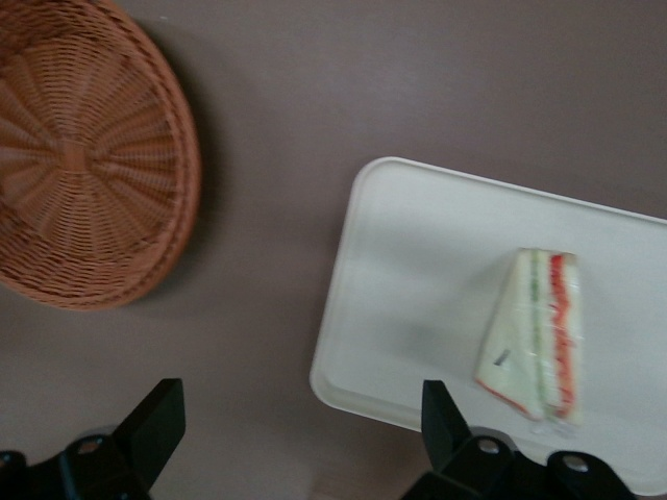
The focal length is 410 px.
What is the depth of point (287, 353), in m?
0.43
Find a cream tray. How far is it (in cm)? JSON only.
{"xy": [416, 281], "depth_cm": 39.1}
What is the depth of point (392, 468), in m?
0.45
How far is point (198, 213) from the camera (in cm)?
40.9
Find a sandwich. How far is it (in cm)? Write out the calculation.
Pixel: (534, 332)
Endpoints: (528, 249), (528, 417)
Size in pixels = 417 - 249 = 168 px
True size ≈ 15.6 cm
Depth = focal length × true size / size in pixels = 410 × 15.6 / 168 = 38.1 cm
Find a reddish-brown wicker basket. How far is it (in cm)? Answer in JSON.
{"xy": [77, 156], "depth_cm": 40.0}
